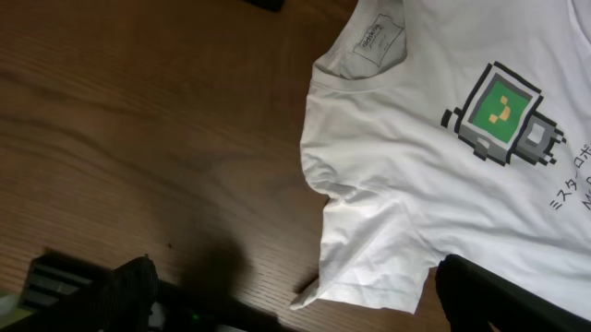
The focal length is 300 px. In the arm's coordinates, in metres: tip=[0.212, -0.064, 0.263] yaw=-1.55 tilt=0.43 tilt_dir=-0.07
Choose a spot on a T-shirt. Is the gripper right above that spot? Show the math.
T-shirt: at (446, 137)
Where the gripper would land: (286, 187)
Gap right in the image ~ 0.189 m
Gap up in the image ~ 0.062 m
Image right, in the arm's axes = (cos(yaw), sin(yaw)) = (cos(-1.55), sin(-1.55)) = (0.021, -1.000)
Image up, in the arm's axes = (-sin(yaw), cos(yaw)) = (1.000, 0.021)
Move = gap right * image right + gap up * image up = 0.189 * (0.021, -1.000) + 0.062 * (1.000, 0.021) = (0.066, -0.188) m
Target = tip + move = (0.212, -0.064) + (0.066, -0.188) = (0.278, -0.252) m
Length of the move = sqrt(0.066**2 + (-0.188)**2) = 0.199 m
Lined up (within 0.02 m)? 0.199 >= 0.02, so no
